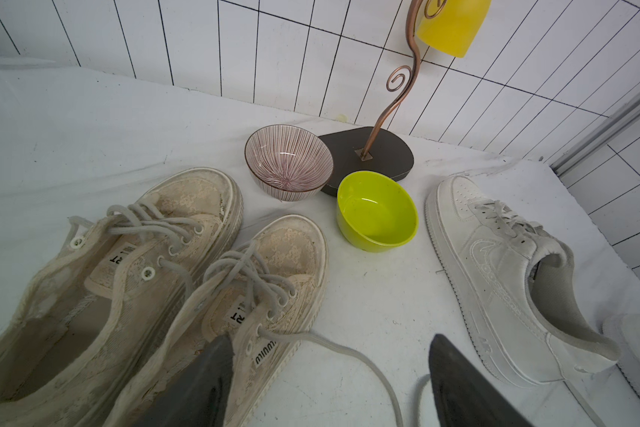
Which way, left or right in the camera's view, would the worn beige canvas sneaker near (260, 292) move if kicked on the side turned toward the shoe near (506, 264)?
Left.
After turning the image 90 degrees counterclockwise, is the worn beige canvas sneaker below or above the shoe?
Below.
